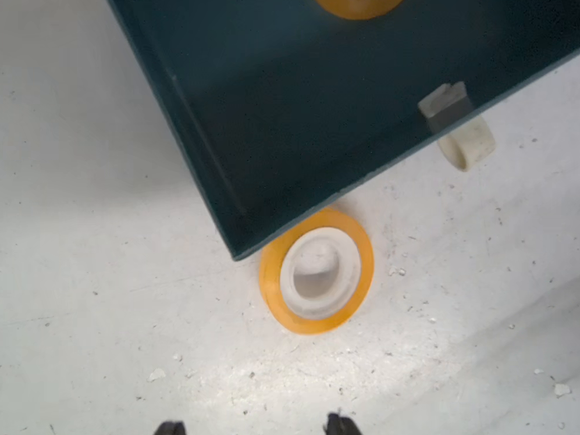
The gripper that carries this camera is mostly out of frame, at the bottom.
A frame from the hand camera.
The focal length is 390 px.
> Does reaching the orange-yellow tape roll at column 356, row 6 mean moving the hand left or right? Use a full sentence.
With the gripper as reference, the orange-yellow tape roll at column 356, row 6 sits to the right.
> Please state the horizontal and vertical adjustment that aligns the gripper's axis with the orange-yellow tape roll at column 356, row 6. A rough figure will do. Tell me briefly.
Move the gripper 5 cm right and 9 cm up.
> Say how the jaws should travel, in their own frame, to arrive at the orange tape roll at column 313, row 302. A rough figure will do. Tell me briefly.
Move 3 cm right, 3 cm down and 9 cm forward.
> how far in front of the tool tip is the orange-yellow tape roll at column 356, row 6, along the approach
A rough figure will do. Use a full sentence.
Along the gripper's pointing direction, the orange-yellow tape roll at column 356, row 6 lies ahead of the fingertips by 12 cm.
